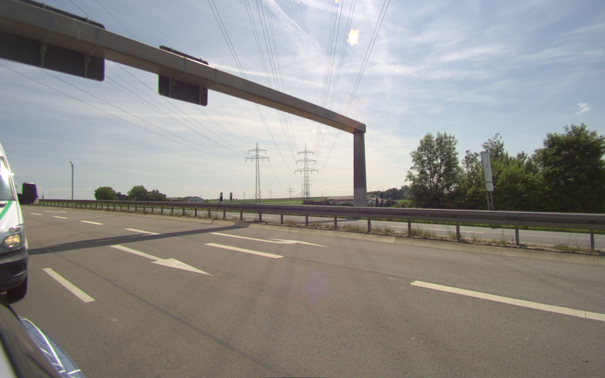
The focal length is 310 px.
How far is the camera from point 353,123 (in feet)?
69.7

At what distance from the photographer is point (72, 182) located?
103ft

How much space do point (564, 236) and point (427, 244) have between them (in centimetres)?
709

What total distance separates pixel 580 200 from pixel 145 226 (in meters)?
36.9

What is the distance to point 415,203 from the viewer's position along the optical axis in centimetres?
3891

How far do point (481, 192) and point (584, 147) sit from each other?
10.2m

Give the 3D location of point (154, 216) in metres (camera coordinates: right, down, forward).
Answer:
(-8.42, 1.65, 18.53)

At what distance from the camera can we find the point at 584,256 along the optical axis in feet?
20.0

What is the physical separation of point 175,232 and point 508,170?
32079 millimetres

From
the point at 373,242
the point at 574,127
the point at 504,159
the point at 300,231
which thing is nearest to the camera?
the point at 373,242

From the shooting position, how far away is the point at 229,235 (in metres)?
10.7

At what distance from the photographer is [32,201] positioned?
498cm

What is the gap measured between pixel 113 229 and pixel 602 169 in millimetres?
40161

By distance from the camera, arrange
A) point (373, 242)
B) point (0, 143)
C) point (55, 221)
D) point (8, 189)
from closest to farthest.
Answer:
point (8, 189) → point (0, 143) → point (373, 242) → point (55, 221)

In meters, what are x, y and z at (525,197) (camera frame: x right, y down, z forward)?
(21.75, 0.86, 30.04)

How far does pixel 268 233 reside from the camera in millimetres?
10988

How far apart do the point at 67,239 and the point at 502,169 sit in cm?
3540

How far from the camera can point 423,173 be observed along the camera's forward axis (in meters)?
35.6

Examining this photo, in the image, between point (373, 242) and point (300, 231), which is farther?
point (300, 231)

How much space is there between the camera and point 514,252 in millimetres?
6792

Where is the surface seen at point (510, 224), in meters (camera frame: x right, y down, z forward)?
(4.94, 0.81, 7.29)

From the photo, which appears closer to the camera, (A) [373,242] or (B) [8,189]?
(B) [8,189]

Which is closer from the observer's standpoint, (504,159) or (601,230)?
(601,230)
